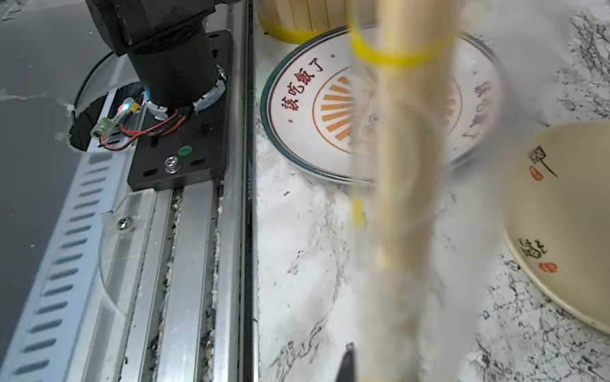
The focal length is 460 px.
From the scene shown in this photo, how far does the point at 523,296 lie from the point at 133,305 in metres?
0.236

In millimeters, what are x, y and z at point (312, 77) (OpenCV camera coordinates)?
(10, -100, 420)

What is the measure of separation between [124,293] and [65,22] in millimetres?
425

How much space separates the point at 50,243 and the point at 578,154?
378 mm

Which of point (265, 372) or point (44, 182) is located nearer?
point (265, 372)

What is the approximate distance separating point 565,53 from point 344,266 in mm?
288

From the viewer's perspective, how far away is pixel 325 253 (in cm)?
30.9

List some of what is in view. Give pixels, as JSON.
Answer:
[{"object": "packaging", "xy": [399, 52]}]

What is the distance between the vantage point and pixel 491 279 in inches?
10.54

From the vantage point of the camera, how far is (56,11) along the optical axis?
62.6 centimetres

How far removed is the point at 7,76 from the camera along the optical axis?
535mm

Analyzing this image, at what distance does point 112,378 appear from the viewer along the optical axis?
11.38 inches

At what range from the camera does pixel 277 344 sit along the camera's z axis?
0.277 meters

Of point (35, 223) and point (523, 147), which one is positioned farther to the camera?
point (35, 223)

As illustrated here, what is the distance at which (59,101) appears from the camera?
0.482 m

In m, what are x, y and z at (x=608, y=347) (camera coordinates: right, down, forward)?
(0.160, 0.076, 0.231)

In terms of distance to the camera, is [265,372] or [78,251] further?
[78,251]

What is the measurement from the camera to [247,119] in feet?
1.385
